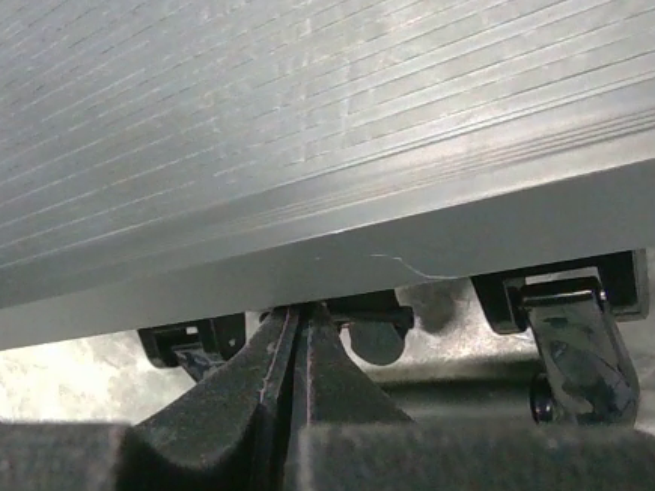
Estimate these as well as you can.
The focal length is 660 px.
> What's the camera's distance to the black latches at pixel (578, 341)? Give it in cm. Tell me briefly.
Estimated at 15.0 cm.
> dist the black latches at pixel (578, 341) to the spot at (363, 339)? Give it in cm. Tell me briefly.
I'd say 6.1 cm.
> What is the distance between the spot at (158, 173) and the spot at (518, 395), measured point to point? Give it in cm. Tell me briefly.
approx 11.0 cm
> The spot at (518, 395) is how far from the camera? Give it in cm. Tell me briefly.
That's 17.4 cm.
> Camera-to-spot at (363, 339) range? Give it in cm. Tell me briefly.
Roughly 18.9 cm from the viewpoint.
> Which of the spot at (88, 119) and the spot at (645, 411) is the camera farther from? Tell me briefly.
Looks like the spot at (645, 411).
